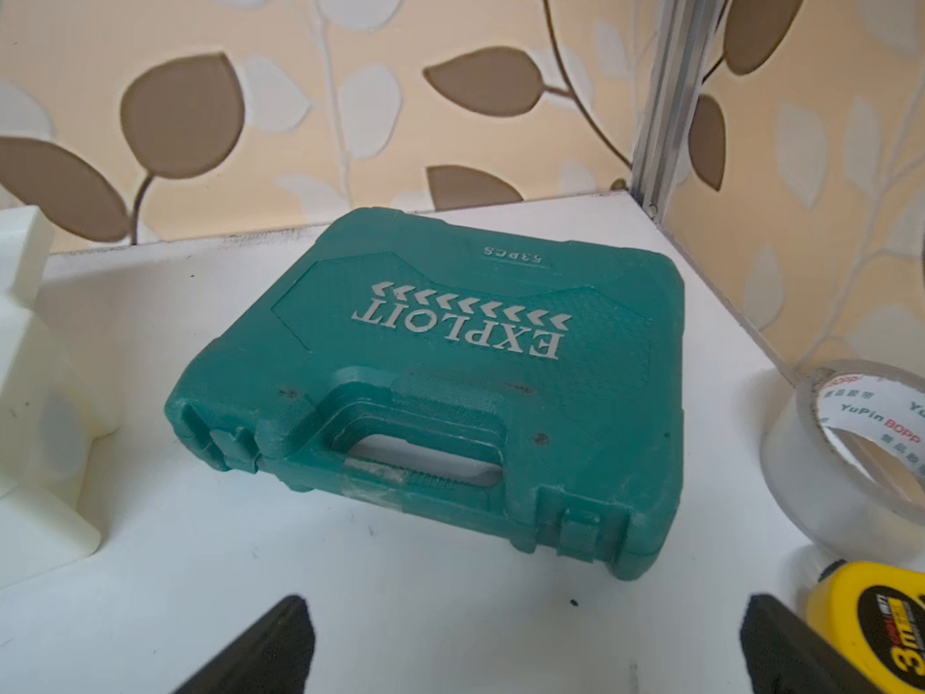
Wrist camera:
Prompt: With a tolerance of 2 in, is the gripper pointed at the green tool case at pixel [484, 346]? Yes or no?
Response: Yes

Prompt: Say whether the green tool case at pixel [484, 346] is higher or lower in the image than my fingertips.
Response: Higher

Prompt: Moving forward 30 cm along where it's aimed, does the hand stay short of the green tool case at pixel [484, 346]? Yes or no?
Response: No

